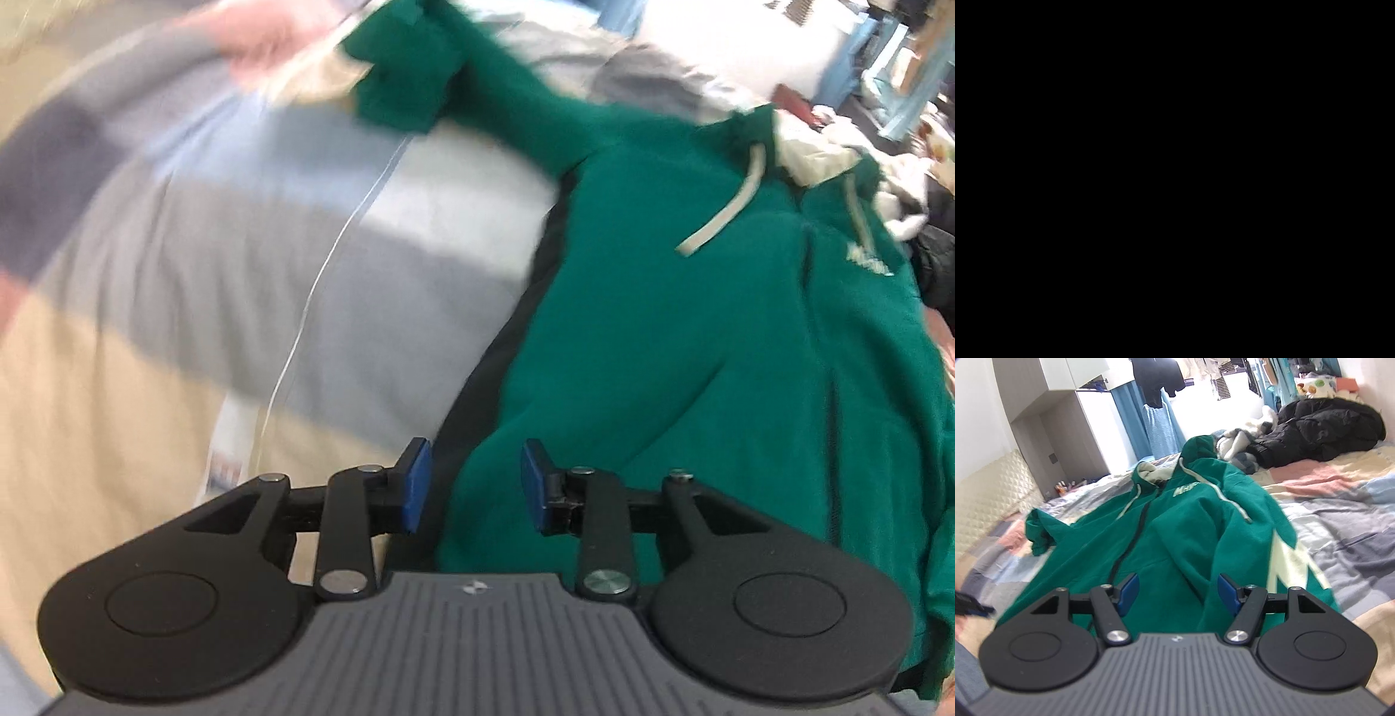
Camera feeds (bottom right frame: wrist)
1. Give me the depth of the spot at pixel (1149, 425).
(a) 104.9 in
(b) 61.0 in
b
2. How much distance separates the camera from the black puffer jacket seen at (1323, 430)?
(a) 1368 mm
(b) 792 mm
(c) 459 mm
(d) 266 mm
c
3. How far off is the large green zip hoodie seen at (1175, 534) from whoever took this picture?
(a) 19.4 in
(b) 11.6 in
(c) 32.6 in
b
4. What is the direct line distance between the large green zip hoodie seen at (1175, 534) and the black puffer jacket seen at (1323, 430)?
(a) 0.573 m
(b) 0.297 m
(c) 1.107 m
a
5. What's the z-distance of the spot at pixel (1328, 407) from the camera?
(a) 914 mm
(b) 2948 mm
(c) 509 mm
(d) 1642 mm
c
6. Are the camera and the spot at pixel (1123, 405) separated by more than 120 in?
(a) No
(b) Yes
a
